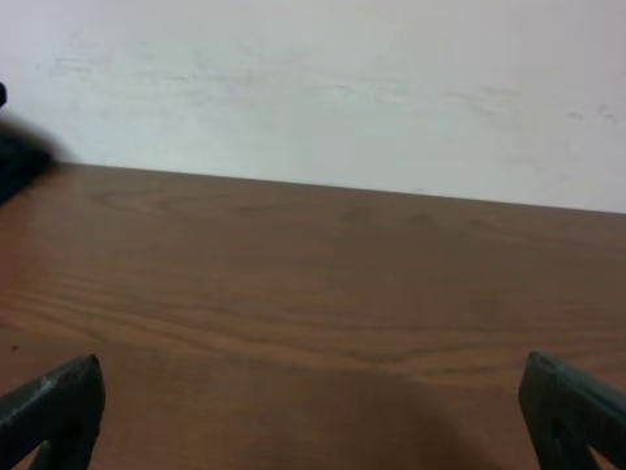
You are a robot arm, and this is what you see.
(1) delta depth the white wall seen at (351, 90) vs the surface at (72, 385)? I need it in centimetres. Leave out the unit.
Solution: 45.8
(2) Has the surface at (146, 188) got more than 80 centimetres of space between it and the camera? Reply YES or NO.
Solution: NO
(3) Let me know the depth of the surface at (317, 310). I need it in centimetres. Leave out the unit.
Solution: 38.3
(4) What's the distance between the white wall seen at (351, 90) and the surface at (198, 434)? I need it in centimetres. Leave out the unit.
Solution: 43.2
